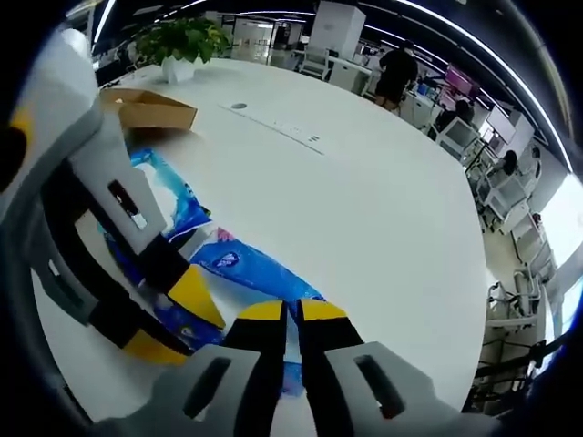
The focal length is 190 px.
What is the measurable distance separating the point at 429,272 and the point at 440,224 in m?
0.126

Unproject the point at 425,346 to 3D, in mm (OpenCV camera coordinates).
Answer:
(163, 160, 149)

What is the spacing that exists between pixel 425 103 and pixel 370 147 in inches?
102.40

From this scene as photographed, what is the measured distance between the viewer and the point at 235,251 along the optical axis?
0.141 meters

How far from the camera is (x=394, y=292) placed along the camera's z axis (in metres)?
0.191

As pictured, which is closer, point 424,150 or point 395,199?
point 395,199

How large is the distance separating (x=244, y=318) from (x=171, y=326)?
7.7 centimetres

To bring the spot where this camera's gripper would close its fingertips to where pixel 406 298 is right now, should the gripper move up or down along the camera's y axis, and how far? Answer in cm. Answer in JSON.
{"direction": "down", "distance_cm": 4.6}

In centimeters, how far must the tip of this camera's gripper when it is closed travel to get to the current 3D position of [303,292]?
0.6

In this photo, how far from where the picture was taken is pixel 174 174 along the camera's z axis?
18.8cm

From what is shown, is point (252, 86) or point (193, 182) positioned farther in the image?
point (252, 86)

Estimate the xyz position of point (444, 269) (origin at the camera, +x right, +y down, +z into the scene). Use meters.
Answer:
(0.241, 0.087, 0.223)

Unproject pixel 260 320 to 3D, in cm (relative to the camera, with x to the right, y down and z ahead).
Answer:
(-1.5, 4.9, 8.0)

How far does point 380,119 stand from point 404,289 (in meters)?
0.572

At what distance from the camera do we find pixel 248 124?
1.149 feet

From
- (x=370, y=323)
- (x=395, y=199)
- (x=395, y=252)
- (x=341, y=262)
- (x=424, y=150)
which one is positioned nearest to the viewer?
(x=370, y=323)

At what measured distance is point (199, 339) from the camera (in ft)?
0.342

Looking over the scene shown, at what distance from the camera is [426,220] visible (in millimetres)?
280

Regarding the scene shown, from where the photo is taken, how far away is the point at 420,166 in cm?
40.7

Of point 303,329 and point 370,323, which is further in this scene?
point 370,323

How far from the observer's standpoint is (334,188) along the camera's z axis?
0.911 ft

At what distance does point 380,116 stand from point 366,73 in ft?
8.163

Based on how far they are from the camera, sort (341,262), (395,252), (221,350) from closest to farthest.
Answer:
(221,350)
(341,262)
(395,252)

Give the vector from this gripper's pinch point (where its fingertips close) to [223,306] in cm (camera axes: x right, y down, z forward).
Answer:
(-7.3, 2.7, 2.4)

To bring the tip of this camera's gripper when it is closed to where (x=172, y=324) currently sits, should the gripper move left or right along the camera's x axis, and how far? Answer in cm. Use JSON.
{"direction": "left", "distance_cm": 9.9}

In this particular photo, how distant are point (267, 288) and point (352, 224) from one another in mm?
154

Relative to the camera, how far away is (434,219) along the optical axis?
287 millimetres
